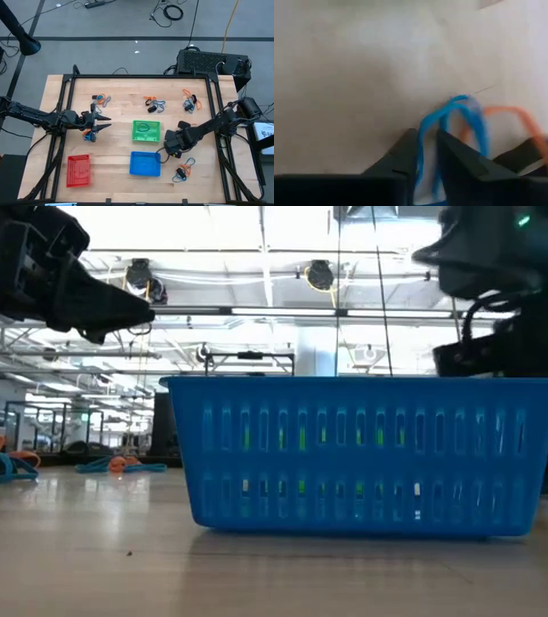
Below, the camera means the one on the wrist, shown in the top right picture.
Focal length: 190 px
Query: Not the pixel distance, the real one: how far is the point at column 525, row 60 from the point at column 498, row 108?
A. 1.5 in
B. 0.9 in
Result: A
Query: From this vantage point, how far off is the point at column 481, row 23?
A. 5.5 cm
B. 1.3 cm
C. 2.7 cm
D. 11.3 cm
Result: D
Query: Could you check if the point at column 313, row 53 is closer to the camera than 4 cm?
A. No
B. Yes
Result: A
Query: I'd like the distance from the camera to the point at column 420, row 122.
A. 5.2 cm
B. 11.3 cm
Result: B
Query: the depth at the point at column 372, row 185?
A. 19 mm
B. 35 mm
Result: B
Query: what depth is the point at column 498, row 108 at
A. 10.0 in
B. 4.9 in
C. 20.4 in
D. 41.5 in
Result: B
